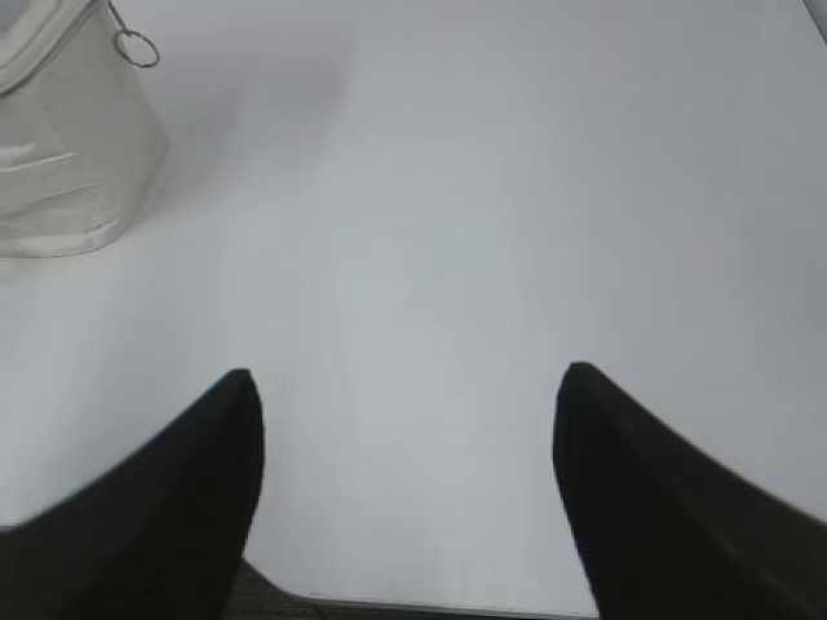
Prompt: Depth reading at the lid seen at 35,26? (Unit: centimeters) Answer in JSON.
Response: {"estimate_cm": 31.7}

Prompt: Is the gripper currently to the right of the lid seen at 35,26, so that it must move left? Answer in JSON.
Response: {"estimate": true}

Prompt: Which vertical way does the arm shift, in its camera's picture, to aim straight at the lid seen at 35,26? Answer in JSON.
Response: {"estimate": "up"}

